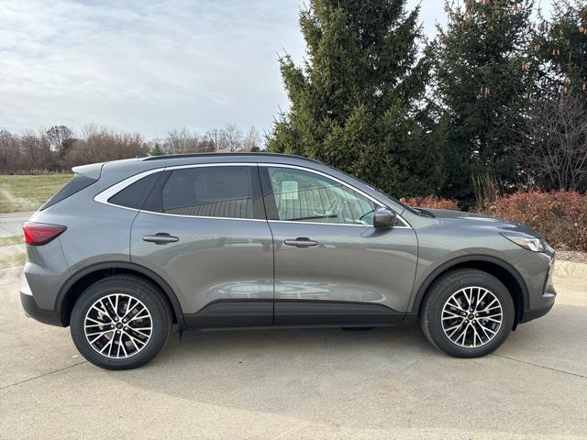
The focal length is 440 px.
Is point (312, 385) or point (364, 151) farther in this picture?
point (364, 151)

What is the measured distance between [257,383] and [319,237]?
124 centimetres

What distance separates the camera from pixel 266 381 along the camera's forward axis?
3.46 m

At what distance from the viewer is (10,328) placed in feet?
15.5

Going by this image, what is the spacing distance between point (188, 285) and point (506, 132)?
1052 cm

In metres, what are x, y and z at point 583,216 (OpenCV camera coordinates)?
(4.35, -0.05, 6.66)

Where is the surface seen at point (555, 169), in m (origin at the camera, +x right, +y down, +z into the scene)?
(6.23, -1.21, 10.57)

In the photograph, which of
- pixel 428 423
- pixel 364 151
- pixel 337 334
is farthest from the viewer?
pixel 364 151

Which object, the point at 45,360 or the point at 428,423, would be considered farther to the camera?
the point at 45,360

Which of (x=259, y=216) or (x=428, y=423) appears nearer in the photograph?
(x=428, y=423)

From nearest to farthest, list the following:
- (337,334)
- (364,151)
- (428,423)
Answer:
(428,423), (337,334), (364,151)

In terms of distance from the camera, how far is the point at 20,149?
43.8 m

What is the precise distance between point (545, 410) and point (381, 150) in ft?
22.0

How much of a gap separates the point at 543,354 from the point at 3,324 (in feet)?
17.8

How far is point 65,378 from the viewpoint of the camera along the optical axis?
3598 mm

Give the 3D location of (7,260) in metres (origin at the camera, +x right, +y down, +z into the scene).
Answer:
(-5.07, 0.72, 7.89)

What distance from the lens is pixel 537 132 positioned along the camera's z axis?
10555 mm

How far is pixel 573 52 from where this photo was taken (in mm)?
11031

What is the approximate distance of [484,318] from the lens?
148 inches

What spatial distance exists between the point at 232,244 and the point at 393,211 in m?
1.36

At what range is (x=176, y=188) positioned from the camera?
3748 millimetres

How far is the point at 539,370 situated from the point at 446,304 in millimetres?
864

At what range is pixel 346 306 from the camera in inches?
145
